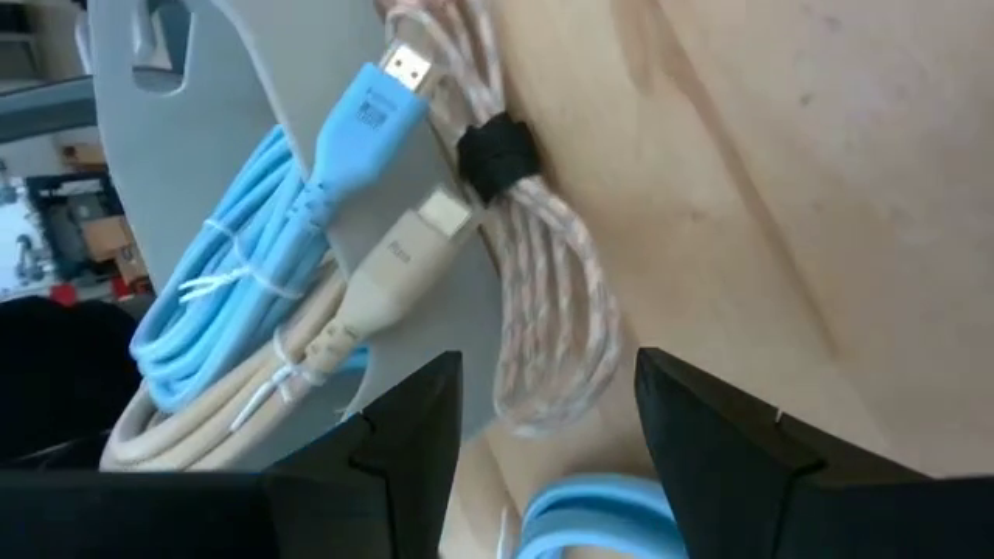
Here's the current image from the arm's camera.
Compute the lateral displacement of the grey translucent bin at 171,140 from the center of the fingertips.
17.2 cm to the left.
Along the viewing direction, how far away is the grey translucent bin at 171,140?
I'd estimate 24.5 cm.
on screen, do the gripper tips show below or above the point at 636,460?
In the picture, the gripper tips are above the point at 636,460.
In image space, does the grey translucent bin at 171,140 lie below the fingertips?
No.
